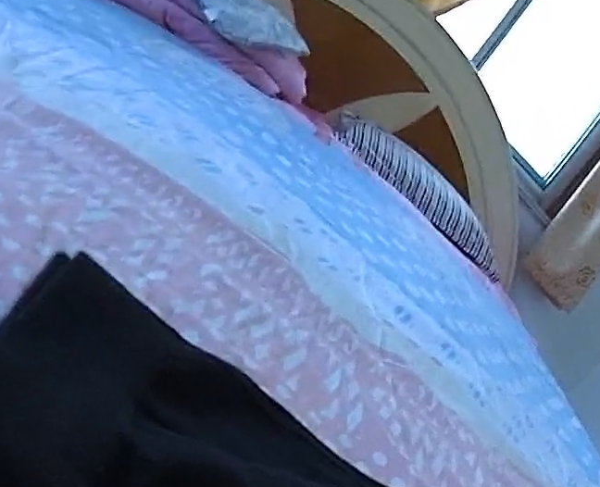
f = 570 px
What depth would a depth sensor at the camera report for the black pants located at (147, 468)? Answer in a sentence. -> The camera sees the black pants located at (147, 468) at a depth of 151 millimeters.
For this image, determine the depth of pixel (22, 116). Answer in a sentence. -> The distance from the camera to pixel (22, 116) is 359 millimeters.
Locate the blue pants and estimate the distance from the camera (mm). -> I can't spot any blue pants.
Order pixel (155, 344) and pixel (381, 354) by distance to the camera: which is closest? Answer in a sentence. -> Between pixel (155, 344) and pixel (381, 354), the one more in the foreground is pixel (155, 344).
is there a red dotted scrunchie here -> no
